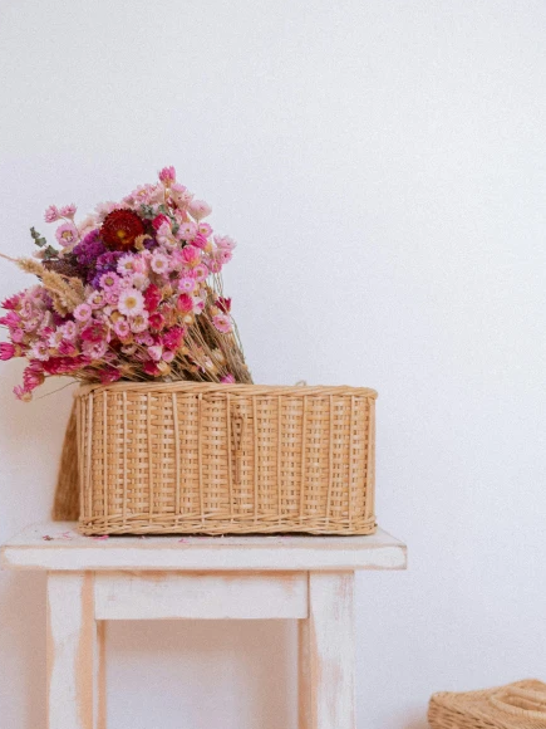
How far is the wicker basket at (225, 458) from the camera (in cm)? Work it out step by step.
Edge pixels: (78, 458), (374, 458)
Physical span ≈ 38.1 cm
Span in pixels = 374 − 78 = 296 px
Focal length ≈ 880 px
Distance = focal length × physical span / span in pixels = 880 × 38.1 / 296 = 113.3 cm
